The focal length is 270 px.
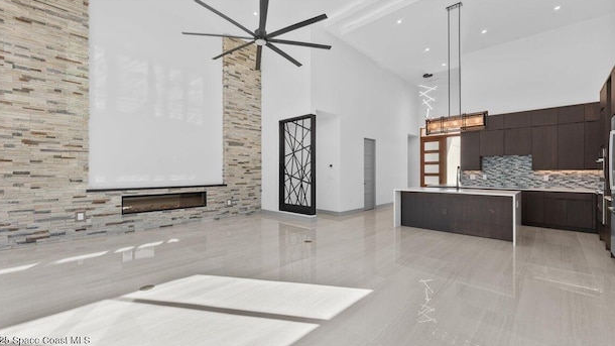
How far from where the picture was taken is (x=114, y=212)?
526 centimetres

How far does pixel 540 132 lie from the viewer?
628 centimetres

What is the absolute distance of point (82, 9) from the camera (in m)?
4.95

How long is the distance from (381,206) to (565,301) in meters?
6.41

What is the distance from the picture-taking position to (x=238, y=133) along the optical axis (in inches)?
291

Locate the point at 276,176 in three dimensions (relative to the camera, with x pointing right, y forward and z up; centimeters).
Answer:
(-86, 756, -9)

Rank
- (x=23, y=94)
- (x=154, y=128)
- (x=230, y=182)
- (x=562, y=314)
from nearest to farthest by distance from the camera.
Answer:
1. (x=562, y=314)
2. (x=23, y=94)
3. (x=154, y=128)
4. (x=230, y=182)

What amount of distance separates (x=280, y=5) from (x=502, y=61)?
18.7 ft

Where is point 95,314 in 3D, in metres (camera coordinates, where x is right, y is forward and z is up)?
(-1.82, 2.30, -1.21)

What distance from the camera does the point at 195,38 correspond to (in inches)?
257

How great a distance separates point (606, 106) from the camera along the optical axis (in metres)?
4.17

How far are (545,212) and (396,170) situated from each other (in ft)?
14.8

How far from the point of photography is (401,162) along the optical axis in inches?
402

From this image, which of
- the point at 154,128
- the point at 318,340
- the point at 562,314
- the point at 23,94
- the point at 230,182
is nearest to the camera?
the point at 318,340

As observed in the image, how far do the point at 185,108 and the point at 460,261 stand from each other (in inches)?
243

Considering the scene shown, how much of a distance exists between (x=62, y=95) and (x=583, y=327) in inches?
291

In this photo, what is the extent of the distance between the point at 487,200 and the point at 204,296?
15.9 ft

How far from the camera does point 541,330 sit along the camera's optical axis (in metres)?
2.11

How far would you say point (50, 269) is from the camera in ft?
11.0

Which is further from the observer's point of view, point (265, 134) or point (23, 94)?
point (265, 134)

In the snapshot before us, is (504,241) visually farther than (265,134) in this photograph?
No

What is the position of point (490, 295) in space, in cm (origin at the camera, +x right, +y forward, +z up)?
(178, 271, -119)
